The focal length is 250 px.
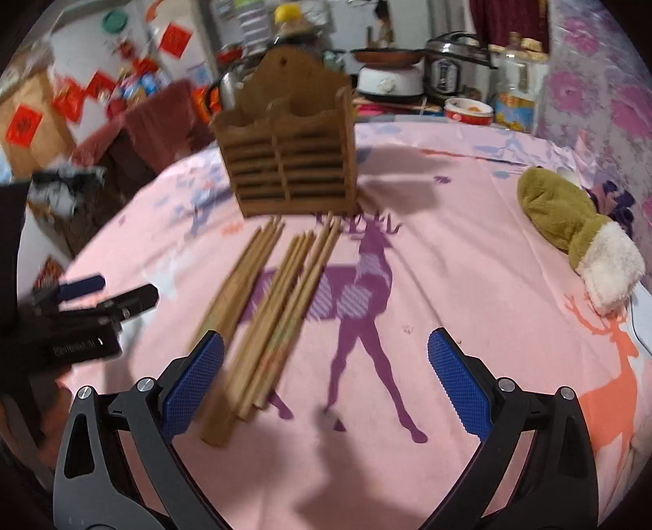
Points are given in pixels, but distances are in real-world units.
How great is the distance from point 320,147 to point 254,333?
0.590ft

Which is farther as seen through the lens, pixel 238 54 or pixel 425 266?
pixel 238 54

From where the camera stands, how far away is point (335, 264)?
222 mm

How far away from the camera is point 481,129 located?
1.277ft

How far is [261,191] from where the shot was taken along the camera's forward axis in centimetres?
27.4

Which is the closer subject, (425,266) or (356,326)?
(356,326)

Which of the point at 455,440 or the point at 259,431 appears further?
the point at 259,431

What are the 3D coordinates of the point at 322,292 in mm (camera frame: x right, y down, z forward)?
(-4, 26, 203)

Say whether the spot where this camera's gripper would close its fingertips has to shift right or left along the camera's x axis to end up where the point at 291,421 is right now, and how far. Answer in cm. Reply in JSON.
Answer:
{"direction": "left", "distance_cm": 2.3}

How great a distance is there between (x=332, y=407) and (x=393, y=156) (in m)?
0.34

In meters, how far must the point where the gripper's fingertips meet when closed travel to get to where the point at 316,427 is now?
0.07

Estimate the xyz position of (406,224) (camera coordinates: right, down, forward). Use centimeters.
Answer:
(8.0, -3.7, 24.0)

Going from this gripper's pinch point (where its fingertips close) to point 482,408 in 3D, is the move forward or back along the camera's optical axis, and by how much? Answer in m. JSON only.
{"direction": "back", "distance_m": 0.071}

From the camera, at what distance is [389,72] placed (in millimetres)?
593

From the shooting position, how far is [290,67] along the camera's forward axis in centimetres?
21.5

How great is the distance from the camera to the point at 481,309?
0.16m

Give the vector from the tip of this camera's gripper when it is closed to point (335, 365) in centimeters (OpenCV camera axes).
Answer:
(0.5, 3.4, 2.9)

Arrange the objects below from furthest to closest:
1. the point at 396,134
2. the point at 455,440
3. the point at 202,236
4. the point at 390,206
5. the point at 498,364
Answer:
the point at 396,134
the point at 202,236
the point at 390,206
the point at 498,364
the point at 455,440

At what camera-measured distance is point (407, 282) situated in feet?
0.63

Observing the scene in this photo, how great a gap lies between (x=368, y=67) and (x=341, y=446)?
89.7 centimetres

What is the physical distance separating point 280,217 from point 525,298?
26.8 cm

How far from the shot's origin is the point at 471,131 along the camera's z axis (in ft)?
1.27

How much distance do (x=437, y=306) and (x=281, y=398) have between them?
129mm

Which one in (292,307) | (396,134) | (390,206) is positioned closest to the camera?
(292,307)

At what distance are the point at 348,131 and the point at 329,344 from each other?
19.3 cm

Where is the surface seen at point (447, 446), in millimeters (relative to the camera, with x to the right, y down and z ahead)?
(71, 109, 105)

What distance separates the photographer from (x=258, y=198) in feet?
0.94
